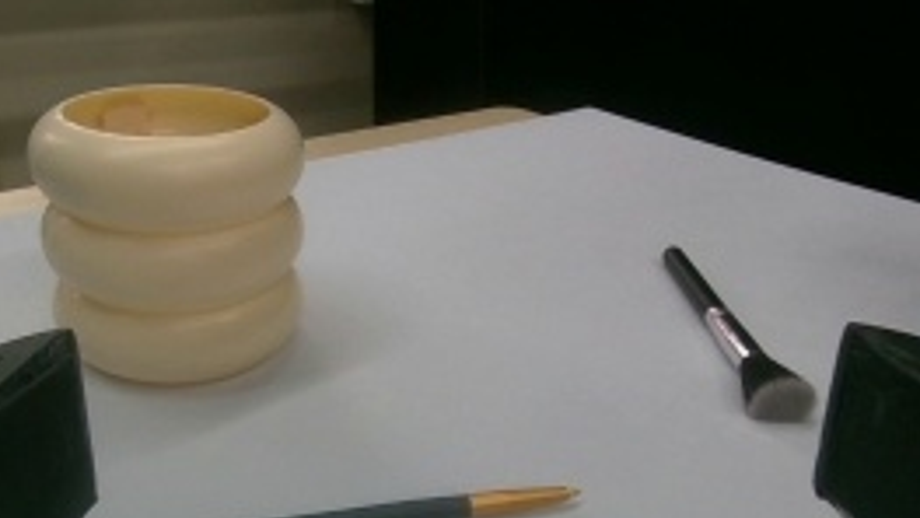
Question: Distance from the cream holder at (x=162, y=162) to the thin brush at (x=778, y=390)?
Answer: Roughly 25cm.

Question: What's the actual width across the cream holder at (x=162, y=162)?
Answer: It's about 10cm across.

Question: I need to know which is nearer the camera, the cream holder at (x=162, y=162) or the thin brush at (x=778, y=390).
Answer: I'd say the cream holder.

